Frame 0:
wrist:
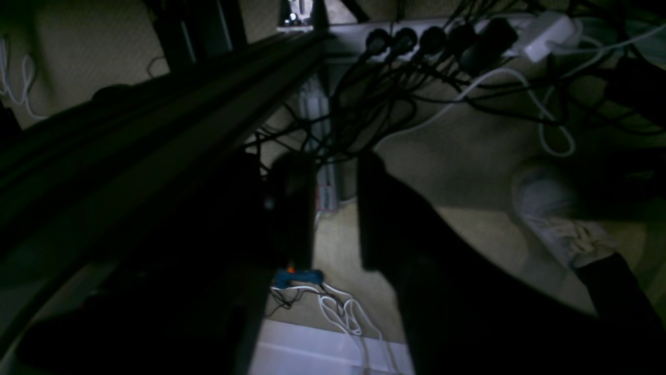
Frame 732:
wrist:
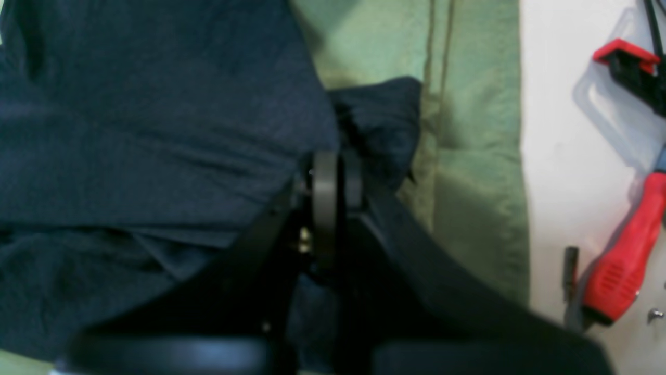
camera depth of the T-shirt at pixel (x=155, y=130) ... 14.7 centimeters
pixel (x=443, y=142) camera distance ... 15.7 centimeters
